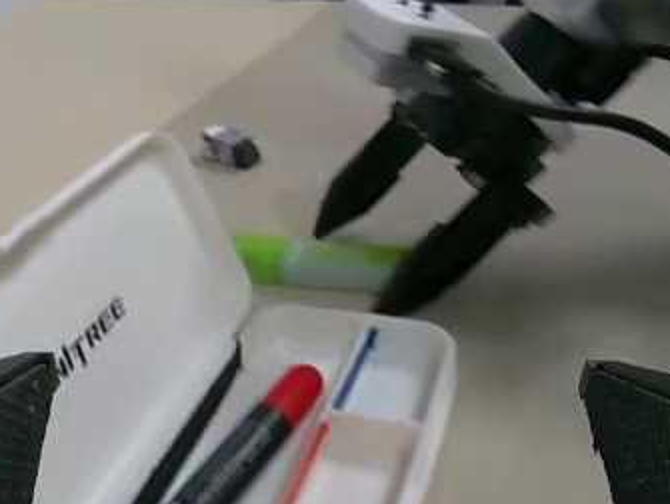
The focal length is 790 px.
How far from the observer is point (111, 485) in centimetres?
24.4

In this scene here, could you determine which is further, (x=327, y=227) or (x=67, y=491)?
(x=327, y=227)

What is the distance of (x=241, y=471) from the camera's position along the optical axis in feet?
0.831

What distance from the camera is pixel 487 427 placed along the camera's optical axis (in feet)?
0.935

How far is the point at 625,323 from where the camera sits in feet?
1.089

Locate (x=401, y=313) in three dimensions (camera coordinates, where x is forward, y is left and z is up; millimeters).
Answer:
(348, -28, -27)

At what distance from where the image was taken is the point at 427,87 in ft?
0.981

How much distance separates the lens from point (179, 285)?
0.300m

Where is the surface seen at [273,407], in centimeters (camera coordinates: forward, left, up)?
(27.8, 2.2, -5.6)

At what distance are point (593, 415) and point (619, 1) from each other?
248 mm

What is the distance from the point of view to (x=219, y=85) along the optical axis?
0.615 meters

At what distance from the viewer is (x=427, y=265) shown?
338mm

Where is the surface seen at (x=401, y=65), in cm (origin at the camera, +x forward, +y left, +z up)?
(28.9, -2.2, 6.5)

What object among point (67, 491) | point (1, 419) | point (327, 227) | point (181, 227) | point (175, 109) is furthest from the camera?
point (175, 109)

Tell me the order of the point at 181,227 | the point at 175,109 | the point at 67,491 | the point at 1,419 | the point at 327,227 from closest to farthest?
the point at 1,419 → the point at 67,491 → the point at 181,227 → the point at 327,227 → the point at 175,109

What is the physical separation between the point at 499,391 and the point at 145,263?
0.141 metres

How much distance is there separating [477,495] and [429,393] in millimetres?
49

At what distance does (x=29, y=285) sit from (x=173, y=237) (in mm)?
78

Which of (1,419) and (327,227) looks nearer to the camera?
(1,419)

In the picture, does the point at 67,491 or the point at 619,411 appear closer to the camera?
the point at 619,411

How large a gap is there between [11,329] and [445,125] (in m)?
0.174

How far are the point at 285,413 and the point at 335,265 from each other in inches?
4.26

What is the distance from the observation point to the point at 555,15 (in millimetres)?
327
